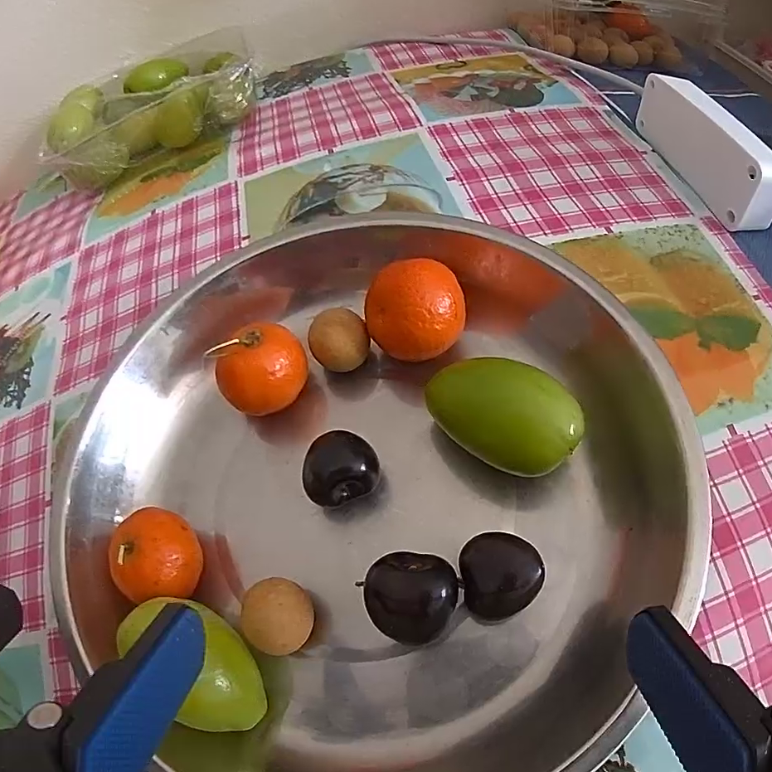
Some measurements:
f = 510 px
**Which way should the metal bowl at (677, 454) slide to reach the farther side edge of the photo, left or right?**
left

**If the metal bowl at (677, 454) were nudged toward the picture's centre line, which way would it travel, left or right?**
left

